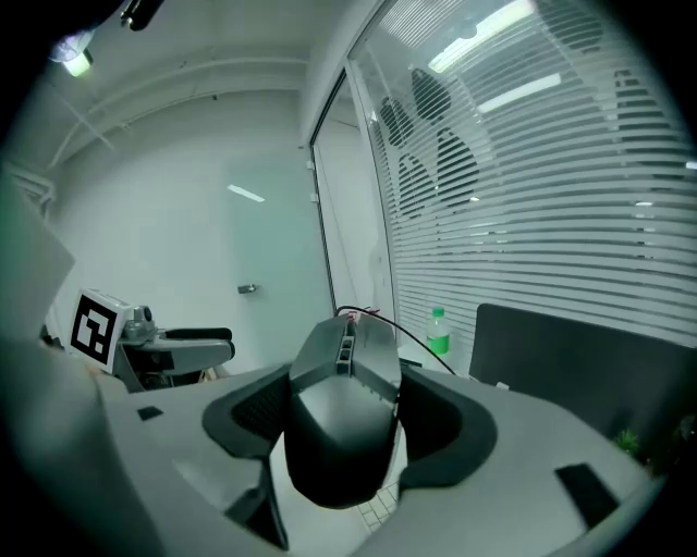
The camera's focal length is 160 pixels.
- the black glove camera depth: no black glove visible
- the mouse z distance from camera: 7 centimeters
